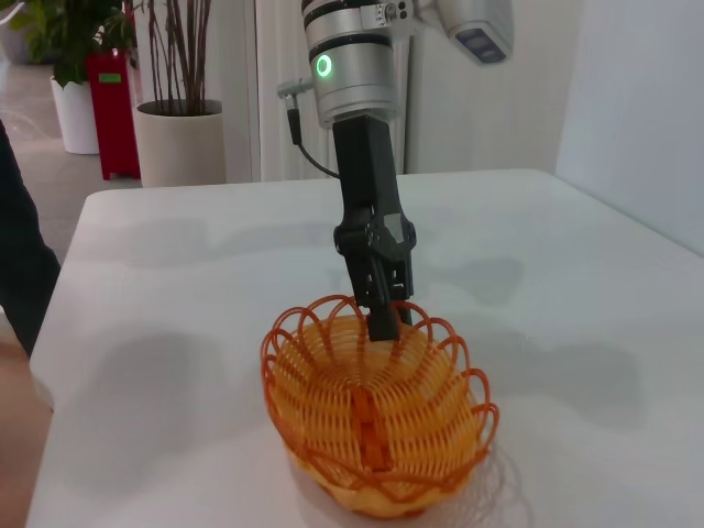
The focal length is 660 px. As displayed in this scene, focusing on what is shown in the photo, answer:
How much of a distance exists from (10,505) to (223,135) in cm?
134.9

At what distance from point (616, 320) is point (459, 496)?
0.249m

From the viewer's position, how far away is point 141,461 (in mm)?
370

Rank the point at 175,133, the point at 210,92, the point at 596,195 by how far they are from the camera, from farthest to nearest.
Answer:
the point at 210,92 > the point at 175,133 > the point at 596,195

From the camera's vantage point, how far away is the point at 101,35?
10.900ft

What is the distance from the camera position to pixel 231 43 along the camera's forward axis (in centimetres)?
222.9

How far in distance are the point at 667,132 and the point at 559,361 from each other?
1.167ft

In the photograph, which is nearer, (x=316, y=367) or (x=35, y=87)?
(x=316, y=367)

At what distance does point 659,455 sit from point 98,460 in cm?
31.5

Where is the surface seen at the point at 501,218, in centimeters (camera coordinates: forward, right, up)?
(74.3, 15.9, 5.2)

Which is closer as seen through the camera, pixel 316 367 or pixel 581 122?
pixel 316 367

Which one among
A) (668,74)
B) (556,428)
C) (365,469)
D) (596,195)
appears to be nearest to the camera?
(365,469)

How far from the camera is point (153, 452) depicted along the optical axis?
1.237 ft

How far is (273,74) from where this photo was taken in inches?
74.59

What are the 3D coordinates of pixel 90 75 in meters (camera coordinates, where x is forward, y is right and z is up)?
(3.134, -1.248, 0.885)

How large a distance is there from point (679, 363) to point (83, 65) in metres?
3.476

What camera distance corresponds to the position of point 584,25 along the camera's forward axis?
82.9 cm

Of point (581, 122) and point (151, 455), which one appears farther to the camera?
point (581, 122)

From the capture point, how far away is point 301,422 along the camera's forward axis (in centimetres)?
37.7

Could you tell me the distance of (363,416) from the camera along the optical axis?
39.9 cm

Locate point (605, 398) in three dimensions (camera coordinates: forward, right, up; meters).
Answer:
(0.433, 0.159, -0.086)

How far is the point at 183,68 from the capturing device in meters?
2.513

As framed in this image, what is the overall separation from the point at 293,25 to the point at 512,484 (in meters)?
1.689
